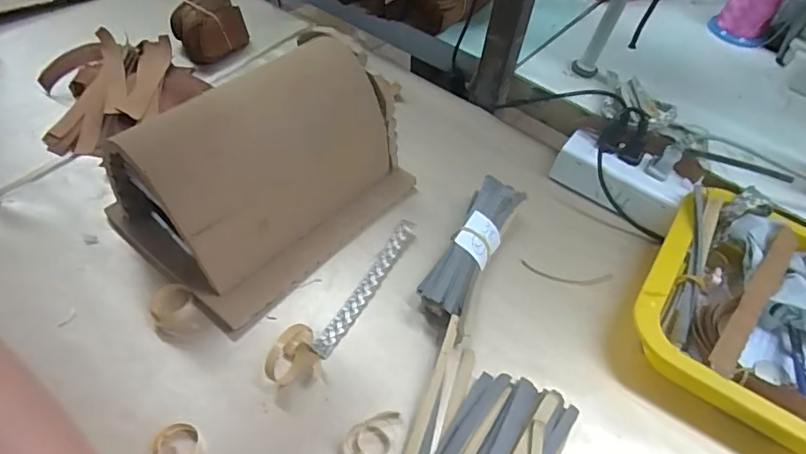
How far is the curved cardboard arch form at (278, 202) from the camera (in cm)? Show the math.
Edge pixels: (155, 266), (383, 77)
Physical span ≈ 23.5 cm
Span in the image = √((383 - 155)² + (266 - 77)²) = 296 px
Focal length ≈ 520 px
Distance = focal length × physical span / span in the image = 520 × 23.5 / 296 = 41.3 cm
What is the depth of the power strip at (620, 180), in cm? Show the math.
Edge pixels: (561, 147), (678, 206)
Physical span ≈ 12.1 cm
Span in the image = √((678 - 561)² + (206 - 147)²) = 131 px
Distance = focal length × physical span / span in the image = 520 × 12.1 / 131 = 48.0 cm
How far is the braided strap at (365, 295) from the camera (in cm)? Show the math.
Edge pixels: (413, 223), (317, 354)
Physical span ≈ 12.6 cm
Span in the image = √((413 - 317)² + (354 - 223)²) = 162 px
Distance = focal length × physical span / span in the image = 520 × 12.6 / 162 = 40.4 cm
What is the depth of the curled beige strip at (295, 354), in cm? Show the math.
Edge pixels: (291, 325), (291, 383)
Physical span ≈ 4.0 cm
Span in the image = 383 - 325 = 58 px
Distance = focal length × physical span / span in the image = 520 × 4.0 / 58 = 35.9 cm
